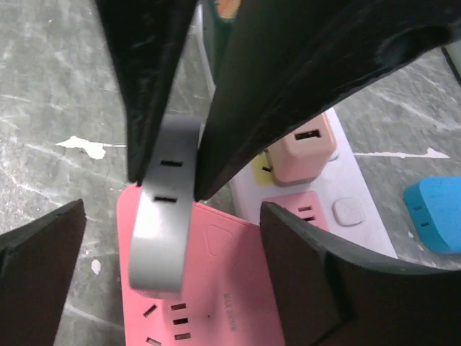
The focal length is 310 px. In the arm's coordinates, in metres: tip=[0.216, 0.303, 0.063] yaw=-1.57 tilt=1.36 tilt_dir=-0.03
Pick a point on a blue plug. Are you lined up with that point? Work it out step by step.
Blue plug: at (445, 198)
Going straight down, the gripper lands at: (173, 210)
Offset right in the image ≈ 0.212 m
Offset up in the image ≈ 0.039 m
Image right, in the arm's axes = (cos(yaw), sin(yaw)) = (cos(-1.57), sin(-1.57)) = (0.001, -1.000)
Image up, in the arm's axes = (-sin(yaw), cos(yaw)) = (1.000, 0.001)
Move = offset right × image right + offset up × image up = 0.212 × (0.001, -1.000) + 0.039 × (1.000, 0.001) = (0.039, -0.212) m
Target = tip + move = (0.216, 0.303) + (0.039, -0.212) = (0.255, 0.091) m
Distance to move = √(0.039² + (-0.212)²) = 0.216 m
Lined up (within 0.02 m)? 0.216 ≥ 0.02, so no
